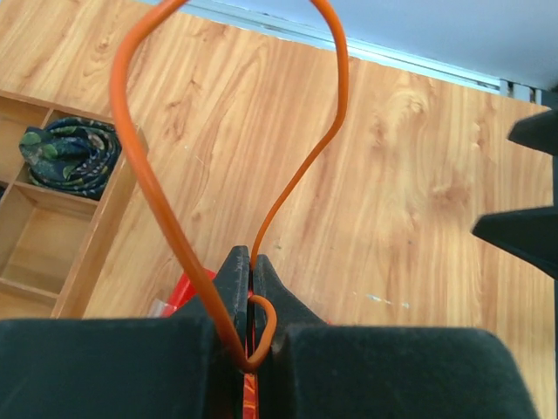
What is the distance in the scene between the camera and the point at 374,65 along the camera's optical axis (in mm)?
481

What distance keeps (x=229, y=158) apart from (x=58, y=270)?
20.3 centimetres

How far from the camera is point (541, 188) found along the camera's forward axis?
441 mm

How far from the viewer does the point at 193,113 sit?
1.397 ft

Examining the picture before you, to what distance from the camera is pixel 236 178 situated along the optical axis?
0.402 meters

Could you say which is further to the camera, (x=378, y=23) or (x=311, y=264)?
(x=378, y=23)

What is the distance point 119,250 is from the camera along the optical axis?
359mm

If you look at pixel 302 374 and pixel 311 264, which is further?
pixel 311 264

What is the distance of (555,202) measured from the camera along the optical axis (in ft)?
1.445

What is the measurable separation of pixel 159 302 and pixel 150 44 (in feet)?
1.101

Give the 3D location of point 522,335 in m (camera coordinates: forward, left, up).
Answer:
(0.376, -0.234, -0.122)

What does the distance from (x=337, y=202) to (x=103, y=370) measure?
0.383m

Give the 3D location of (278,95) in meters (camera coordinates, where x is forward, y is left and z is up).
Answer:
(0.448, 0.002, 0.135)

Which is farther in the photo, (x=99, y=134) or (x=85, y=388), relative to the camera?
(x=99, y=134)

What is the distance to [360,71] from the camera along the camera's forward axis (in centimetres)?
47.6

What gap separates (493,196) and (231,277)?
1.332ft

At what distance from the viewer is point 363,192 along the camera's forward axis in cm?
41.3

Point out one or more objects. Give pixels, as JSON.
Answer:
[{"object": "thin orange cable", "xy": [139, 157]}]
